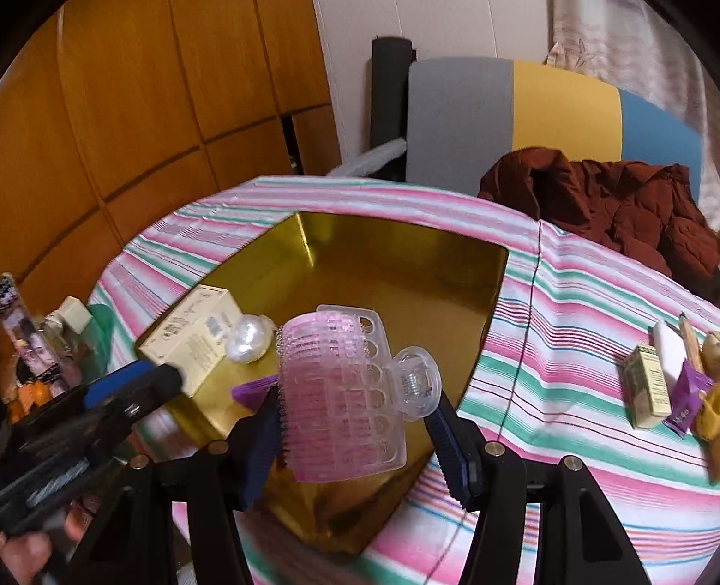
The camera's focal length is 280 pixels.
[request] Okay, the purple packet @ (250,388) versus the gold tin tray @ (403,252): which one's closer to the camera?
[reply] the purple packet
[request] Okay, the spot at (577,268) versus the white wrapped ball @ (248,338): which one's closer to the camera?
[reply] the white wrapped ball @ (248,338)
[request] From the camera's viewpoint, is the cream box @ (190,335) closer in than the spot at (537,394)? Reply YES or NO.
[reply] NO
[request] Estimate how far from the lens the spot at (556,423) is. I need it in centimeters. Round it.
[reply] ~16 centimeters
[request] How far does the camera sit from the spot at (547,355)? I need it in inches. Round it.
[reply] ~8 inches
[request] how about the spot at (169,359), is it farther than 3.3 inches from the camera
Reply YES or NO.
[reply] YES
